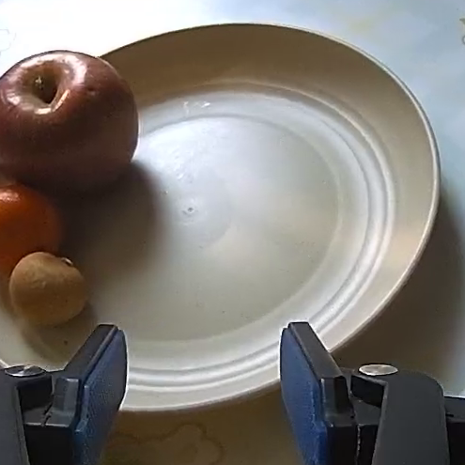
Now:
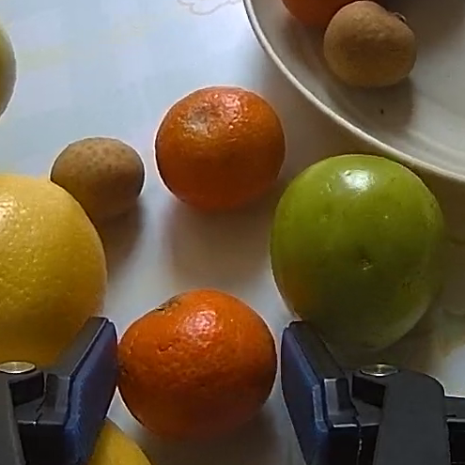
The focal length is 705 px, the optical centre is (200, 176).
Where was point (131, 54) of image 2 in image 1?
out of view
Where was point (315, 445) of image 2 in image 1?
on the gripper
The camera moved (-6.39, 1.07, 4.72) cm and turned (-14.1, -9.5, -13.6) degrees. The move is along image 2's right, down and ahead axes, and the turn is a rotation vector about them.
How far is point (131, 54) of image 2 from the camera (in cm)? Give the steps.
Match in image 1: out of view, so can't triangulate
Estimated depth ≈ 26.0 cm
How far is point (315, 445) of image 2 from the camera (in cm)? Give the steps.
Match in image 1: it moves with the camera, so can't triangulate
Estimated depth ≈ 9.8 cm
